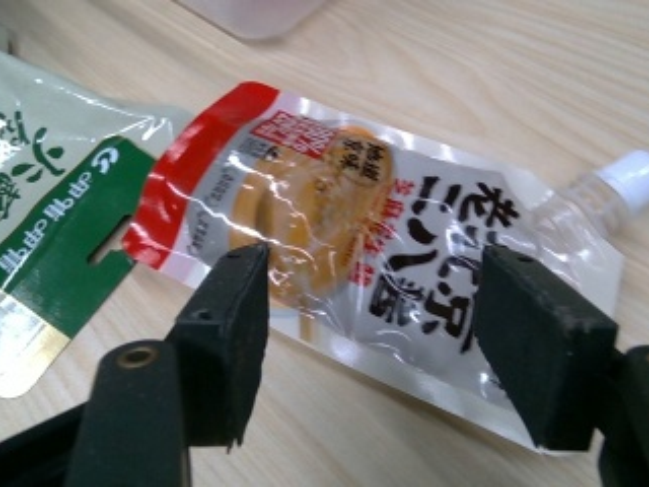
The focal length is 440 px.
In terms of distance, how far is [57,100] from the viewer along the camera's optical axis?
0.653 feet

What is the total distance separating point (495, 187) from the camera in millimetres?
155

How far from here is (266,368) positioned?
0.15m

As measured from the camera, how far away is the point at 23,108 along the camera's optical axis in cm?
19.9

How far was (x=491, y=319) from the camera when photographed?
9.2 centimetres

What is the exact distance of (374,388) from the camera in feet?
0.46

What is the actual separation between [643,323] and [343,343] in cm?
9.7

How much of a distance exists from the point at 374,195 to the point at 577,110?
0.324ft

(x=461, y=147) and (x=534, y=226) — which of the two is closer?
(x=534, y=226)

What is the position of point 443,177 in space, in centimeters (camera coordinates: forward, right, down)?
(16.1, 4.3, -2.4)

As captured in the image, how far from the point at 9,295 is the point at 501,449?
17.9 centimetres

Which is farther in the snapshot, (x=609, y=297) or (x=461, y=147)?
(x=461, y=147)

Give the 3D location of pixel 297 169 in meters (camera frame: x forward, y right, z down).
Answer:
(0.162, -0.010, -0.027)

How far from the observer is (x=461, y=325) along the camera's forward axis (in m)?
0.13

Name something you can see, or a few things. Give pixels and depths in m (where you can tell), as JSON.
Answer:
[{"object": "green-and-white pouch", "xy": [3, 193], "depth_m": 0.186}, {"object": "red-and-clear spouted pouch", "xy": [357, 224]}]

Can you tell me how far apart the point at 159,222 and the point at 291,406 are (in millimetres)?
81

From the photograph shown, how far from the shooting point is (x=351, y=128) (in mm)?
177
